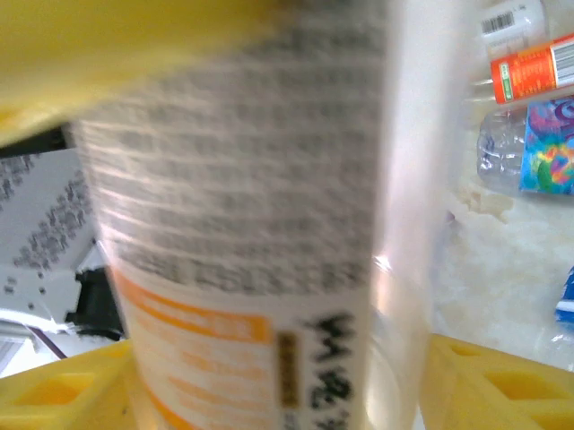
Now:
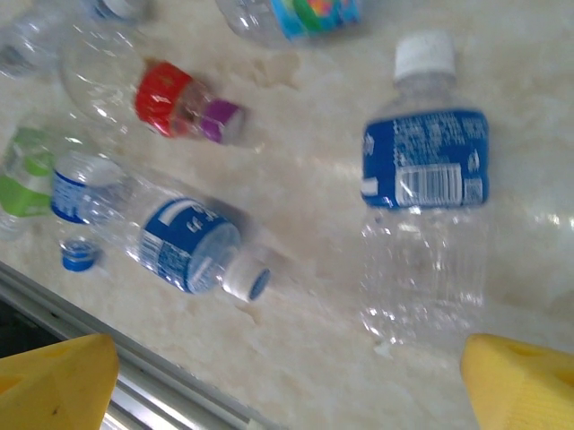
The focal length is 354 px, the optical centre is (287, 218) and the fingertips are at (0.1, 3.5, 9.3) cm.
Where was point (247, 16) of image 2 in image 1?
[498, 164]
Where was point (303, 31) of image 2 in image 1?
[535, 188]
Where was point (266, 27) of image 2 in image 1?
[506, 175]
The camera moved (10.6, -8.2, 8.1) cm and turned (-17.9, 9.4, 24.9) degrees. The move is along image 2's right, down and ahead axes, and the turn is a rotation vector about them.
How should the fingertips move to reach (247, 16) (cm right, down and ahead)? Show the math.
Match in image 1: (498, 164)
Lens distortion: small
Corrected for the turn = (498, 164) rotated by (17.9, -9.4, -24.9) degrees = (382, -28)
Parallax in x = 382 - 247 = 135 px
Pixels from centre = 382 - 287 = 95 px
Depth = (focal length * move right - pixels from centre * move ahead) / parallax = (354 * 10.6 - 95 * 8.1) / 135 = (3752.4 - 769.5) / 135 = 2982.9 / 135 = 22.1 cm
Right of the camera ≈ -2.5 cm
Down from the camera ≈ -12.8 cm
Offset = (right, down, depth) - fingertips = (-2.5, -12.8, 22.1) - (0.1, 3.5, 9.3) = (-2.6, -16.3, 12.8) cm
If I closed now, would that point be between the fingertips? no
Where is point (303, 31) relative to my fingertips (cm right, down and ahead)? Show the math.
Match in image 1: (535, 188)
Lens distortion: small
Corrected for the turn = (535, 188) rotated by (17.9, -9.4, -24.9) degrees = (422, -15)
Parallax in x = 422 - 303 = 119 px
Pixels from centre = 422 - 287 = 135 px
Depth = (focal length * move right - pixels from centre * move ahead) / parallax = (354 * 10.6 - 135 * 8.1) / 119 = (3752.4 - 1093.5) / 119 = 2658.9 / 119 = 22.3 cm
Right of the camera ≈ 1.0 cm
Down from the camera ≈ -11.9 cm
Offset = (right, down, depth) - fingertips = (1.0, -11.9, 22.3) - (0.1, 3.5, 9.3) = (0.9, -15.4, 13.0) cm
If I closed now, would that point be between the fingertips? no
